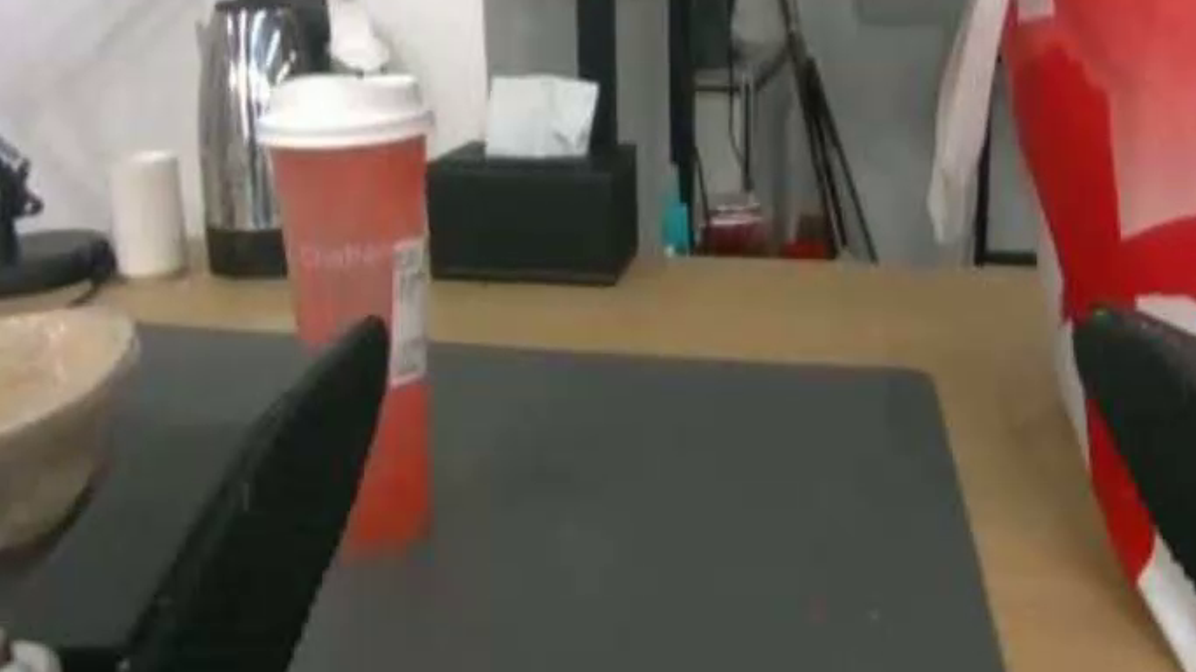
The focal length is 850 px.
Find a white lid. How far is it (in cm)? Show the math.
Location: (317, 111)
Edges: (265, 112), (429, 112)
Size in pixels = 429 - 265 = 164 px
Actual size ≈ 8.2 cm
Distance from the camera = focal length · actual size / size in pixels = 850 · 8.2 / 164 = 42.5 cm
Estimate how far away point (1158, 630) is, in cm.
40.4
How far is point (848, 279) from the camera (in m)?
0.913
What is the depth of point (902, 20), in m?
2.097
